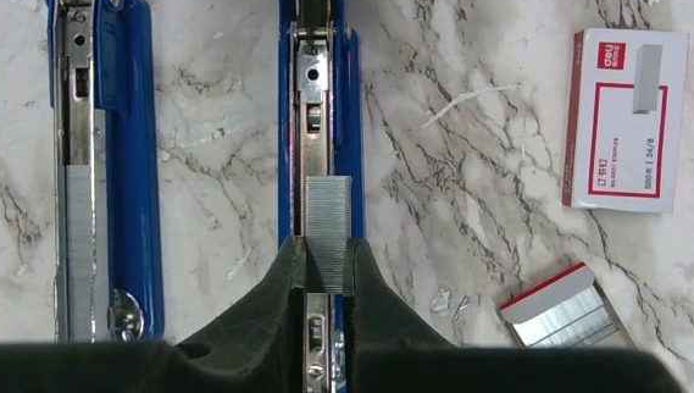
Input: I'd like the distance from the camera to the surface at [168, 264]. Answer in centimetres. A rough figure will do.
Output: 23 centimetres
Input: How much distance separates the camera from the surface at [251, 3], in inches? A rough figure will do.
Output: 8 inches
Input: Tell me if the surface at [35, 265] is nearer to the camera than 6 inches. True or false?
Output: false
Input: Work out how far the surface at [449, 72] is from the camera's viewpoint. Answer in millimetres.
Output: 211 millimetres
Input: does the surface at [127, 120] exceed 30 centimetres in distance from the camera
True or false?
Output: false
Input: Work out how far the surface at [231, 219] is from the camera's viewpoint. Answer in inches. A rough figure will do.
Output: 9 inches
